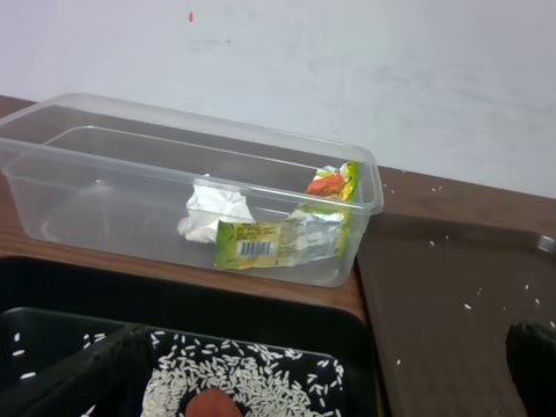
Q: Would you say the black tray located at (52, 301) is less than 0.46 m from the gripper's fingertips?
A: Yes
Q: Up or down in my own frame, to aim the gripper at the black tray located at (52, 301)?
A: Down
